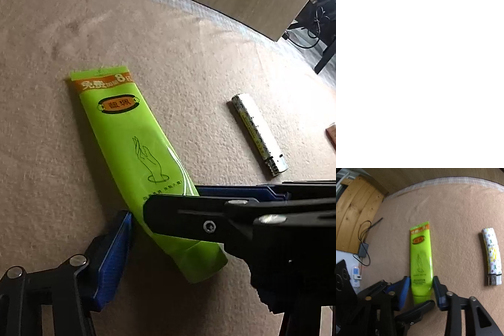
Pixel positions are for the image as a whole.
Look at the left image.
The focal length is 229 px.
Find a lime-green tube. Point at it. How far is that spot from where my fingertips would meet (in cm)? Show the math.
Where the fingertips would meet: at (187, 213), depth ≈ 13.1 cm
Lime-green tube: at (135, 151), depth ≈ 11.9 cm
Forward = object depth − fingertip depth = 11.9 − 13.1 = -1.2 cm
Right of the fingertips ≈ -2.8 cm
Down from the fingertips ≈ -3.6 cm
Distance = √(forward² + right² + down²) = √((-1.2)² + (-2.8)² + (-3.6)²) = 4.7 cm
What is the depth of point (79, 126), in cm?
12.1
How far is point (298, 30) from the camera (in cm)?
45.3
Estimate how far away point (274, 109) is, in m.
0.228
